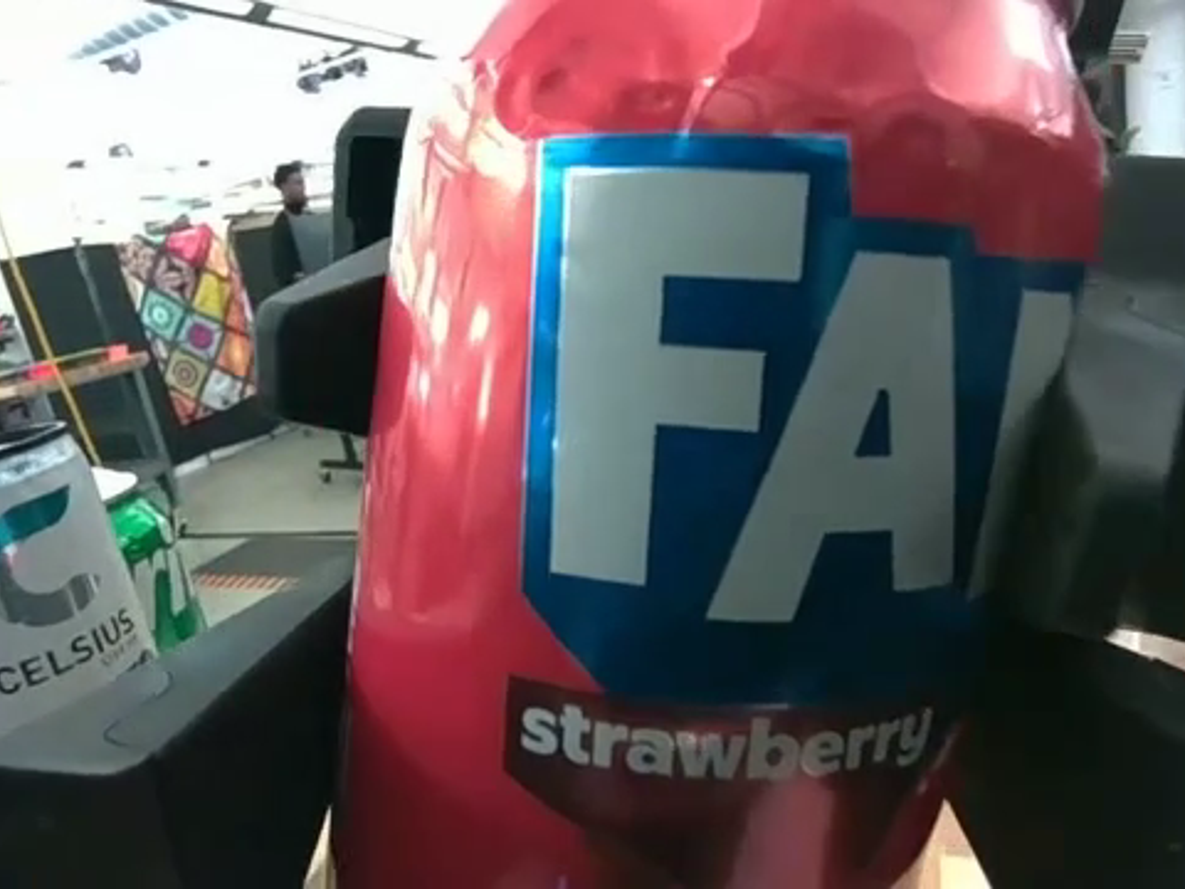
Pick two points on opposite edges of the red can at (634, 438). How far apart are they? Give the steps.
True size ≈ 5.6 cm
Edges: (375, 414), (1012, 473)
Size in pixels = √((1012 - 375)² + (473 - 414)²) = 640 px
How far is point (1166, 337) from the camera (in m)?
0.077
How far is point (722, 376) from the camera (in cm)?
6.1
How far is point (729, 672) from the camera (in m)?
0.065
